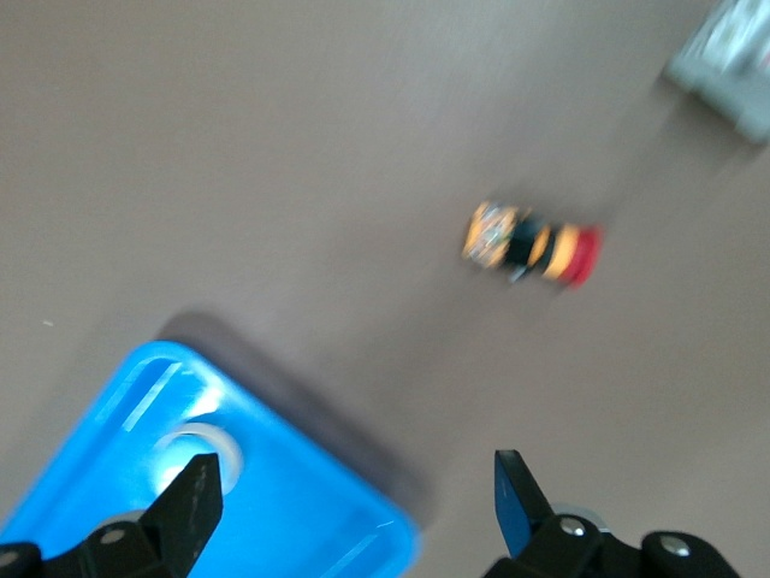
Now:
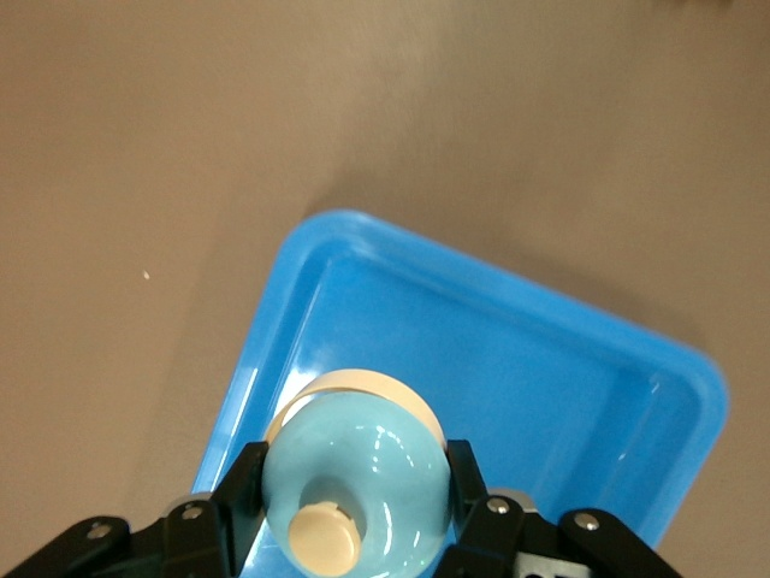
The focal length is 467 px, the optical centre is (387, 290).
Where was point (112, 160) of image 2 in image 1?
[35, 242]
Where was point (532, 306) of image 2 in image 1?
[292, 451]
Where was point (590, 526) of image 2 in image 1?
on the gripper
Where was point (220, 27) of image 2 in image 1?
[132, 178]
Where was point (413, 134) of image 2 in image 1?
[254, 297]
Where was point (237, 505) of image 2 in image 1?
on the gripper
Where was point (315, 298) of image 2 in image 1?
[158, 383]
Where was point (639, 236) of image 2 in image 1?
[404, 419]
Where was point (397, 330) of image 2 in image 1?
[212, 422]
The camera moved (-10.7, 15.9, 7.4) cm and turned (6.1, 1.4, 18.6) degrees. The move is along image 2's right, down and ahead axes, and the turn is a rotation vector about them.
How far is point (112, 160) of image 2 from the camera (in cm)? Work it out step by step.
In image 1: (35, 242)
Lens distortion: small
Corrected for the turn = (35, 242) rotated by (-6.1, -1.4, -18.6) degrees = (25, 410)
Shift in y = 410 - 160 = 250 px
Pixels from centre = 410 - 290 = 120 px
Depth = (focal length · move down - pixels from centre · move ahead) / shift = (467 · 15.9 - 120 · 7.4) / 250 = (7425.3 - 888) / 250 = 6537.3 / 250 = 26.1 cm
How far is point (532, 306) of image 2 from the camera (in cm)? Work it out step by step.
In image 1: (292, 451)
Lens distortion: small
Corrected for the turn = (292, 451) rotated by (-6.1, -1.4, -18.6) degrees = (343, 534)
Shift in y = 534 - 306 = 228 px
Pixels from centre = 534 - 290 = 244 px
Depth = (focal length · move down - pixels from centre · move ahead) / shift = (467 · 15.9 - 244 · 7.4) / 228 = (7425.3 - 1805.6) / 228 = 5619.7 / 228 = 24.6 cm
